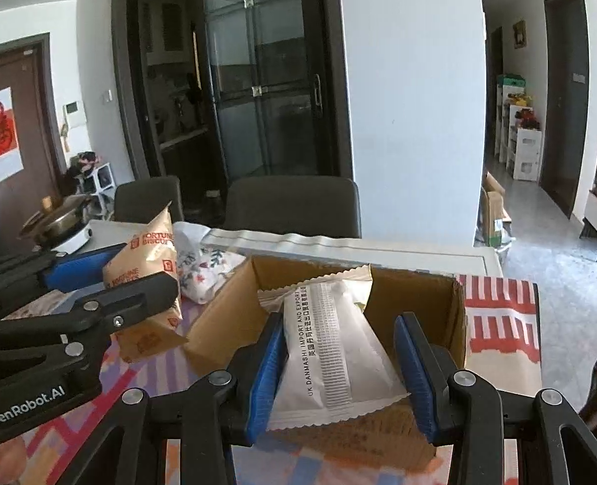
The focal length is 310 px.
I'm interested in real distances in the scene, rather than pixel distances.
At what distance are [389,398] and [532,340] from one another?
42.0cm

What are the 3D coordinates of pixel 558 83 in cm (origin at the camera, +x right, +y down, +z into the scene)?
(252.9, -161.8, 191.2)

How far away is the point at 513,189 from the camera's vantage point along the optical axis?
252.3cm

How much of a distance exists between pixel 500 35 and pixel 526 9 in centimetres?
108.9

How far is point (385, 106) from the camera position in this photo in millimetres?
1175

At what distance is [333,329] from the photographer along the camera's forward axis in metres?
0.106

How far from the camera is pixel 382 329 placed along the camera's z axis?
330 mm

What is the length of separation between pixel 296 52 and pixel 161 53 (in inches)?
67.63

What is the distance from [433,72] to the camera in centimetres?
102.6

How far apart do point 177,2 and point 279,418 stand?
11.009 ft

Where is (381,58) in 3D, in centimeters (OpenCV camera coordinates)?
(32.1, -76.7, 107.7)

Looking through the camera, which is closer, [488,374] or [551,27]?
[488,374]

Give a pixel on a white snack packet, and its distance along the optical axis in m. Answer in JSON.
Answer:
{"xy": [337, 343], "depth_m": 0.103}

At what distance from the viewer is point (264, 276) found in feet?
1.182

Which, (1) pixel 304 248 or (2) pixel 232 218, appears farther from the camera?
(2) pixel 232 218

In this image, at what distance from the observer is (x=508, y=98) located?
2.785m

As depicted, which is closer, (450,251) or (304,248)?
(450,251)

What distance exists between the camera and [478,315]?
401 millimetres

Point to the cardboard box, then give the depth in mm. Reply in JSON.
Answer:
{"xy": [416, 293], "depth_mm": 286}
